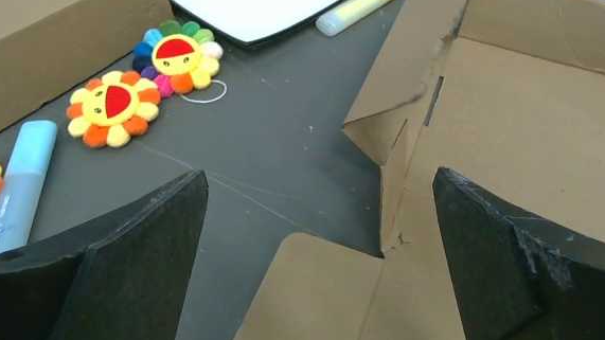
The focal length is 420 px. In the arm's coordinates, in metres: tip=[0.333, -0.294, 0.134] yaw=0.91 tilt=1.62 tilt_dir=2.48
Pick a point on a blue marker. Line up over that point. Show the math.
Blue marker: at (12, 213)
Where the gripper would land: (318, 298)
Gap right in the image ≈ -0.187 m
Gap up in the image ≈ 0.042 m
Image right, in the arm's axes = (cos(yaw), sin(yaw)) = (cos(0.91), sin(0.91)) = (0.614, 0.790)
Image up, in the arm's axes = (-sin(yaw), cos(yaw)) = (-0.790, 0.614)
Move = gap right · image right + gap up · image up = -0.187 · (0.614, 0.790) + 0.042 · (-0.790, 0.614) = (-0.148, -0.122) m
New position = tip + move = (0.333, -0.294) + (-0.148, -0.122) = (0.185, -0.416) m
Length of the move = √((-0.148)² + (-0.122)²) = 0.192 m
Lined up already (within 0.02 m)? 0.192 ≥ 0.02, so no
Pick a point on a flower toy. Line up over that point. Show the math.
Flower toy: at (113, 109)
Where the gripper would land: (318, 298)
Gap right in the image ≈ -0.149 m
Gap up in the image ≈ 0.125 m
Image right, in the arm's axes = (cos(yaw), sin(yaw)) = (cos(0.91), sin(0.91)) = (0.614, 0.790)
Image up, in the arm's axes = (-sin(yaw), cos(yaw)) = (-0.790, 0.614)
Move = gap right · image right + gap up · image up = -0.149 · (0.614, 0.790) + 0.125 · (-0.790, 0.614) = (-0.190, -0.041) m
New position = tip + move = (0.333, -0.294) + (-0.190, -0.041) = (0.143, -0.335) m
Length of the move = √((-0.190)² + (-0.041)²) = 0.194 m
Lined up already (within 0.02 m)? 0.194 ≥ 0.02, so no
